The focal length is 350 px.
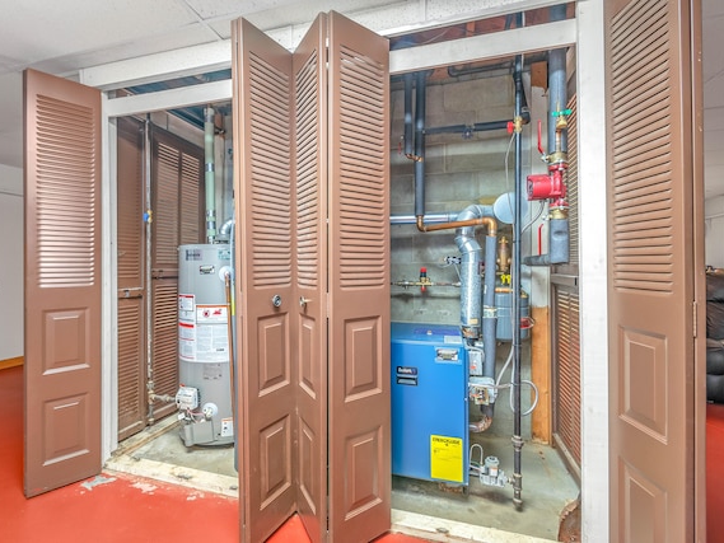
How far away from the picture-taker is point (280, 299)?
5.39 ft

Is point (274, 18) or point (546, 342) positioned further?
point (546, 342)

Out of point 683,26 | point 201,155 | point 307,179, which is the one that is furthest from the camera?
point 201,155

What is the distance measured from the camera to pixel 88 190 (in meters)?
1.97

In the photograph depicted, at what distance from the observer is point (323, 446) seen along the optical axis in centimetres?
149

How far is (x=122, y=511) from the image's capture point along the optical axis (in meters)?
1.72

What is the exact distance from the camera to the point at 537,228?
97.1 inches

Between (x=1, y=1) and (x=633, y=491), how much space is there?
3.30m

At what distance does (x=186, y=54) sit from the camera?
1890 mm

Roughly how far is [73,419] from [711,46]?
4.22 metres

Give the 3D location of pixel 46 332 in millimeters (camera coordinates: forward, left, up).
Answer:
(1828, 1717, -332)

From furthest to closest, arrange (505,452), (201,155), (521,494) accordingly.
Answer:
(201,155)
(505,452)
(521,494)

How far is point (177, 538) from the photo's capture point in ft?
5.16

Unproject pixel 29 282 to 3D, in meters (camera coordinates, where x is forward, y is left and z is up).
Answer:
(1.77, 1.76, -0.06)

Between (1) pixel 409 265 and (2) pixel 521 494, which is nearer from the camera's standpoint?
(2) pixel 521 494

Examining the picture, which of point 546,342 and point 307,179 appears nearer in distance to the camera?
point 307,179

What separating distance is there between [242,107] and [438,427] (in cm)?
184

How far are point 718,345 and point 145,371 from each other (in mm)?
4921

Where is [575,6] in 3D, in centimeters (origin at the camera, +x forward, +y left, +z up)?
(147, -88, 109)

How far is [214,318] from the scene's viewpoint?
7.53 feet

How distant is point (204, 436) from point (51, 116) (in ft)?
7.03

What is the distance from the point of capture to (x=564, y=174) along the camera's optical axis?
173cm

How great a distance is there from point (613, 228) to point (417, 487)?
5.51ft
